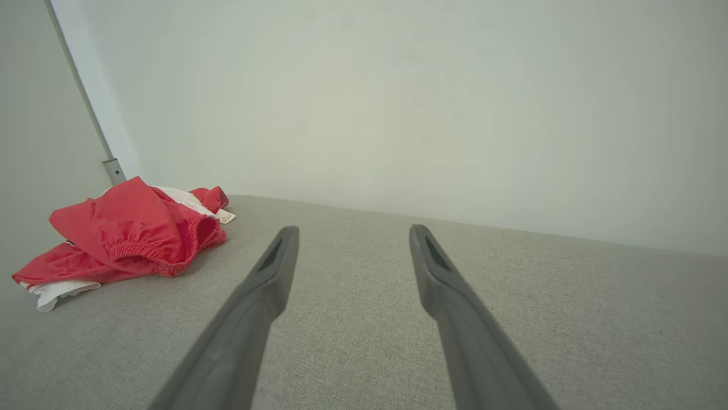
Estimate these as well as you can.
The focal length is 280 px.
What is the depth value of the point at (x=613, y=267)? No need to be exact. 29 cm
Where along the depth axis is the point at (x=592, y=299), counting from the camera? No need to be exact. 25 cm
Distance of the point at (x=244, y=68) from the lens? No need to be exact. 63 cm
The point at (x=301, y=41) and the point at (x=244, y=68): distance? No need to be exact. 17 cm
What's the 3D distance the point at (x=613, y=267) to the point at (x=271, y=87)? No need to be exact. 67 cm
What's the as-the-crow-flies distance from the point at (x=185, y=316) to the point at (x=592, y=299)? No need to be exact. 39 cm
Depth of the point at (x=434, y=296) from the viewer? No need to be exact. 8 cm
